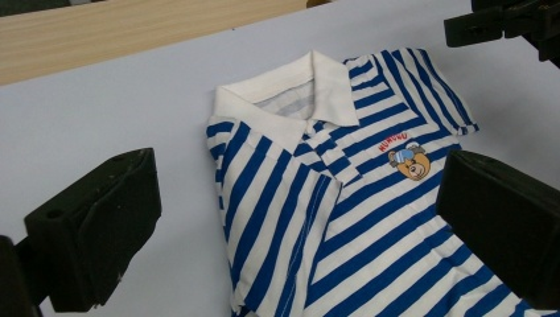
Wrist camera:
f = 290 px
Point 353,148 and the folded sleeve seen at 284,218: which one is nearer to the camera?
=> folded sleeve seen at 284,218
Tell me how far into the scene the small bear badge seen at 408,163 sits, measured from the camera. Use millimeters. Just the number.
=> 256
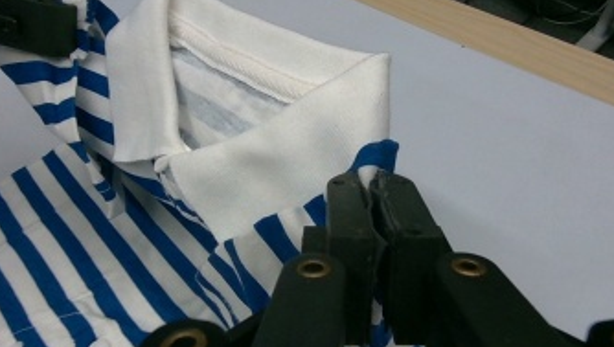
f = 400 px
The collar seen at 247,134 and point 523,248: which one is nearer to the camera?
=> collar seen at 247,134
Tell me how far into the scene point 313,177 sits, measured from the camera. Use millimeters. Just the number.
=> 120
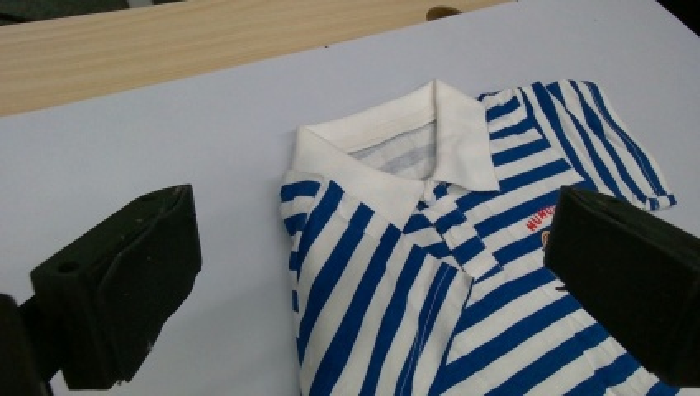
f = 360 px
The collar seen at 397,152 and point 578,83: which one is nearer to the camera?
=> collar seen at 397,152
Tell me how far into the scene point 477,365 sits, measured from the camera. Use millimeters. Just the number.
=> 177
